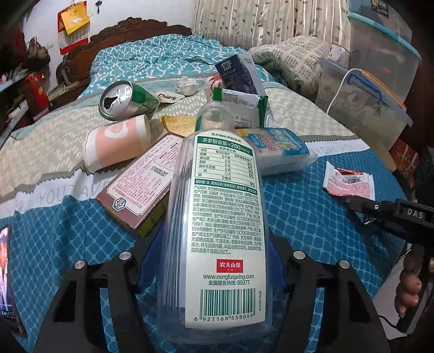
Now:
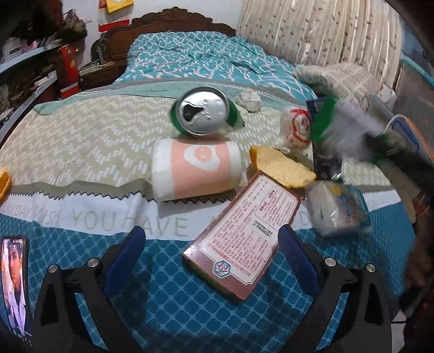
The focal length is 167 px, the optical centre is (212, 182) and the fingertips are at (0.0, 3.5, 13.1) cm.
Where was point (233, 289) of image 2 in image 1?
[127, 219]
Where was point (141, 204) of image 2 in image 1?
[81, 176]
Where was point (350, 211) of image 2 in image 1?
[265, 144]
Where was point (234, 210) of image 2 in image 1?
[137, 162]
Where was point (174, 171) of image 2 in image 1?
[96, 145]
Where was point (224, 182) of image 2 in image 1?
[135, 145]
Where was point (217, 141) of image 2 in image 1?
[130, 118]
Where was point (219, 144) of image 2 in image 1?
[131, 118]
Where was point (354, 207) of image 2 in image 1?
[274, 140]
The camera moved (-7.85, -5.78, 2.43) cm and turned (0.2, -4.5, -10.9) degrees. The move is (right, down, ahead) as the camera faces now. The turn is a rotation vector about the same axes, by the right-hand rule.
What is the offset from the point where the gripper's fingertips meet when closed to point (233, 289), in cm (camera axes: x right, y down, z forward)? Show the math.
Same point in image 1: (127, 219)
Lens distortion: too large to triangulate
Depth: about 9.9 cm
Right of the camera: about 1.5 cm
Down from the camera: about 7.5 cm
Offset = (right, down, depth) - fingertips = (1.5, 7.5, 9.9) - (0.0, 3.5, 13.1) = (1.5, 4.0, -3.2) cm
Would closing now pinch that exact spot? no
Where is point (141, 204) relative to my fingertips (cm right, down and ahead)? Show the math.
Same point in image 1: (81, 176)
Lens distortion: too large to triangulate
Depth: about 14.9 cm
Right of the camera: about -6.9 cm
Down from the camera: about 2.1 cm
Offset = (right, down, depth) - fingertips = (-6.9, 2.1, 14.9) - (0.0, 3.5, 13.1) = (-6.9, -1.4, 1.8) cm
Would closing now pinch that exact spot? no
